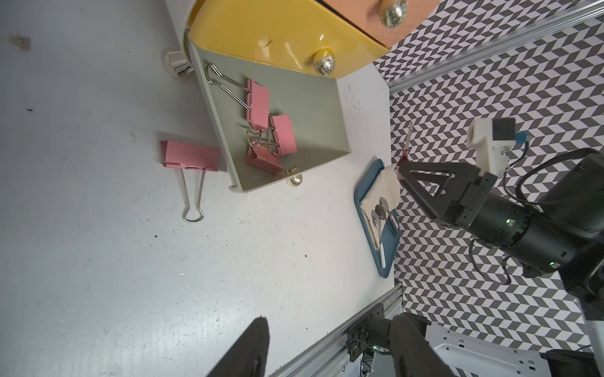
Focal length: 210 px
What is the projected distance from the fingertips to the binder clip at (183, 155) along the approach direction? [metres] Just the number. 0.159
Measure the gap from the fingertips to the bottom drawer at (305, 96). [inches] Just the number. 12.0
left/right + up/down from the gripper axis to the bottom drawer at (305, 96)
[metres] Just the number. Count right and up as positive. (-0.020, 0.077)
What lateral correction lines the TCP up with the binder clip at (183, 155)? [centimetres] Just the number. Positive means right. -14.4
